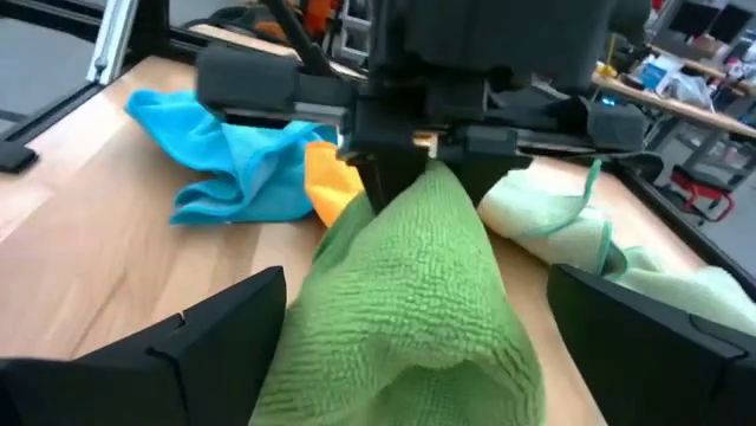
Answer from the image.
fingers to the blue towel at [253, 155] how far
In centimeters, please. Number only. 21.9
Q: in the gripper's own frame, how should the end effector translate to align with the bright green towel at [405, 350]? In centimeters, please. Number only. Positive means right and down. (-0.5, 0.3)
